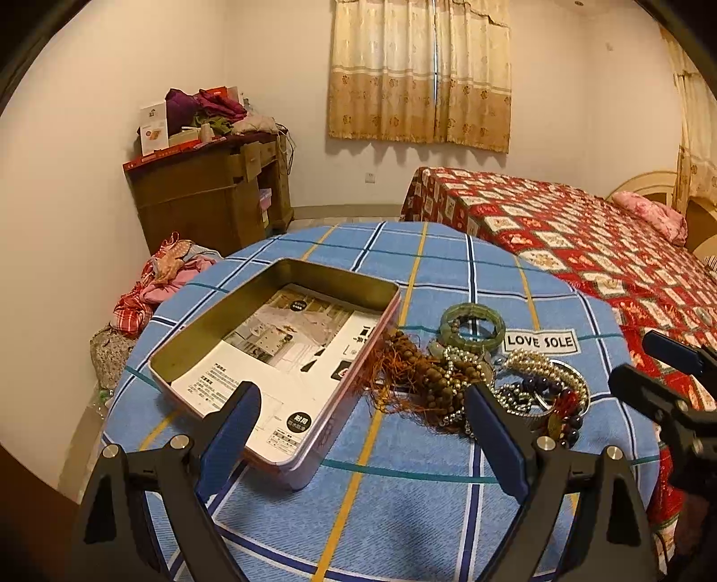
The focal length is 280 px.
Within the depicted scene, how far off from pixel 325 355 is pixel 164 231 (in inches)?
51.20

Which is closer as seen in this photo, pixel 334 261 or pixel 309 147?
pixel 334 261

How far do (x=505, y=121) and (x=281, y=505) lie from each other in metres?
2.563

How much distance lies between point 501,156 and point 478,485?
252.6cm

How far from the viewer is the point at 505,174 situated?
1.989m

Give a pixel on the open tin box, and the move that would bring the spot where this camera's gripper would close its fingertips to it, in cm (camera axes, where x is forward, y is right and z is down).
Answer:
(287, 466), offset (-0.4, -3.9, 4.9)

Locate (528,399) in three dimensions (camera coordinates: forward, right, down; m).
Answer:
(0.197, 0.144, 0.078)

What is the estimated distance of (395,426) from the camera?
19.1 cm

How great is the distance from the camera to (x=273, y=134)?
53.91 inches

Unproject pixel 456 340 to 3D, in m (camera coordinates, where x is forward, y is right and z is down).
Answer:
(0.246, 0.089, 0.030)

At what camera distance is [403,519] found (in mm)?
130

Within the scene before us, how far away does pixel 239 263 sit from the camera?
375mm

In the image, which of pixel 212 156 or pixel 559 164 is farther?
pixel 559 164

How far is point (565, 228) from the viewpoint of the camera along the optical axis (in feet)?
1.856

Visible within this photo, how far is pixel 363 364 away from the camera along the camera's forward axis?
19.6 cm

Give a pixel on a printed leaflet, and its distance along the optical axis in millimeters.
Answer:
[287,358], 243 millimeters

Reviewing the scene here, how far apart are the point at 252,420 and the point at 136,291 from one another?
1258 millimetres

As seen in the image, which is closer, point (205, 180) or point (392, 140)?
point (205, 180)

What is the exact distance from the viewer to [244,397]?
0.307 feet
